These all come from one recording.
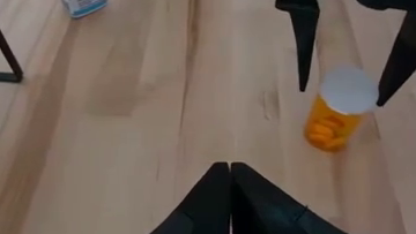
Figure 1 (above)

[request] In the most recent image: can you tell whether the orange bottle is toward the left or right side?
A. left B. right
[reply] B
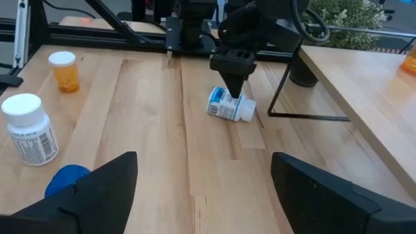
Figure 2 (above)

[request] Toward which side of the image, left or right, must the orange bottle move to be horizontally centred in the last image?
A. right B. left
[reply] A
